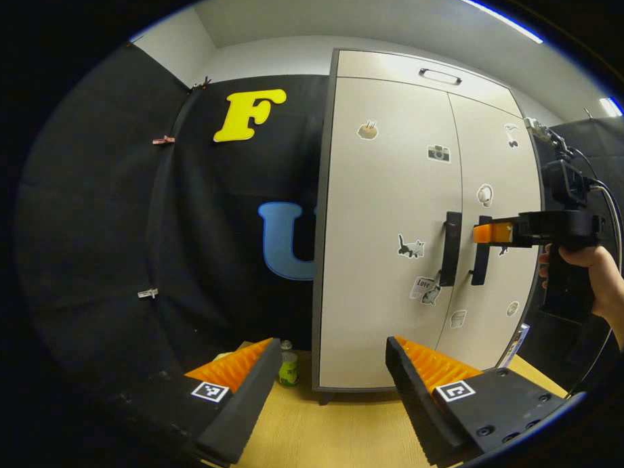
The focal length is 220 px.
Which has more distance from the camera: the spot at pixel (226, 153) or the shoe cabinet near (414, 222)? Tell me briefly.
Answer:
The spot at pixel (226, 153) is further.
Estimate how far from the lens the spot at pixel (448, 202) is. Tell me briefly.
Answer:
Looks like 32.9cm.
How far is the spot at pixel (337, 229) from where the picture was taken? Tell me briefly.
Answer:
35.7cm, roughly.
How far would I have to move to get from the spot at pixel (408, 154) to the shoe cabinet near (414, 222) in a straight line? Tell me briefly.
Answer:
Best guess: 13.9cm.
